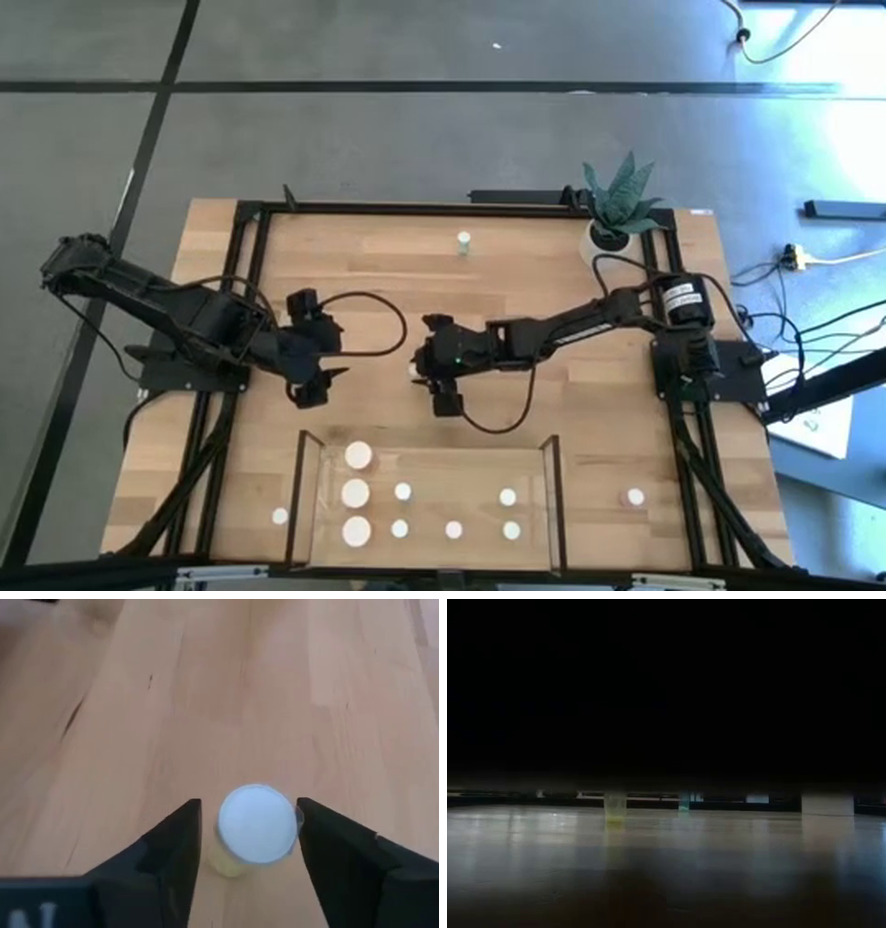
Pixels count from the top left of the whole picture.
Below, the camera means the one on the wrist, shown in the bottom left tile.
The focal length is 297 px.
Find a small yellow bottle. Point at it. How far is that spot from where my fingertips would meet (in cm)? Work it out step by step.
Where the fingertips would meet: at (257, 811), depth: about 10.9 cm
Small yellow bottle: at (251, 829), depth: about 9.0 cm
Forward = object depth - fingertip depth = 9.0 - 10.9 = -1.9 cm
Right of the fingertips: about -0.4 cm
Down from the fingertips: about 0.2 cm
Distance = sqrt(forward^2 + right^2 + down^2) = sqrt((-1.9)^2 + (-0.4)^2 + 0.2^2) = 2.0 cm
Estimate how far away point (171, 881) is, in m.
0.06
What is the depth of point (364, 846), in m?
0.07
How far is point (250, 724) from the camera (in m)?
0.18
